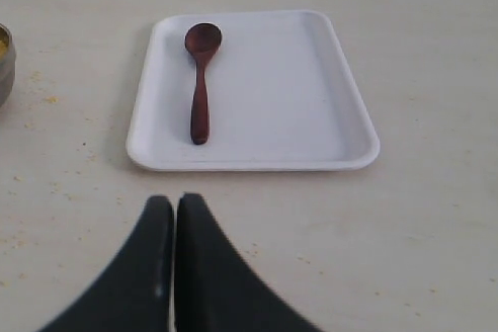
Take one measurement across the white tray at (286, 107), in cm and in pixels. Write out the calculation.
Physical size ≈ 19.6 cm
Opposite edges: (139, 90), (357, 90)
Size in the image = 357 - 139 = 218 px
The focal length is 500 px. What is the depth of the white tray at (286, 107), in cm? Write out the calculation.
Distance from the camera = focal length × physical size / size in the image = 500 × 19.6 / 218 = 45.0 cm
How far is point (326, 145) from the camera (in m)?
0.40
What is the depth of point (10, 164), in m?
0.41
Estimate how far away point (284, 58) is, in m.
0.51
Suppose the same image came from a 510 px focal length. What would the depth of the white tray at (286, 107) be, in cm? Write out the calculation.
Distance from the camera = focal length × physical size / size in the image = 510 × 19.6 / 218 = 45.9 cm
